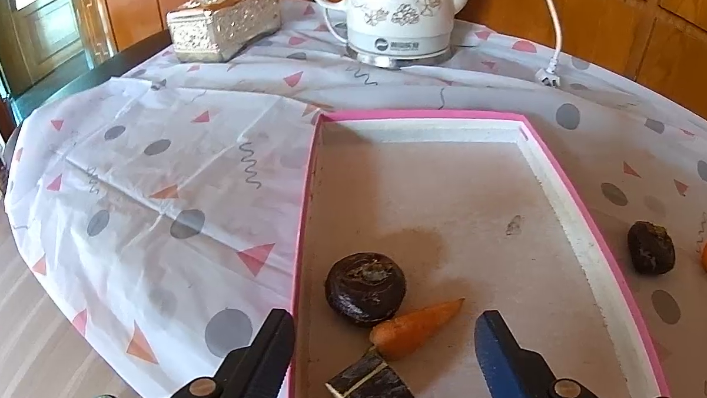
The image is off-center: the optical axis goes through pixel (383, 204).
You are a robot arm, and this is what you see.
Where is the white kettle located with respect to the camera? Answer as x, y, z in centimetres, with axes x right, y down, z forward.
(2.2, -25.9, 38.1)

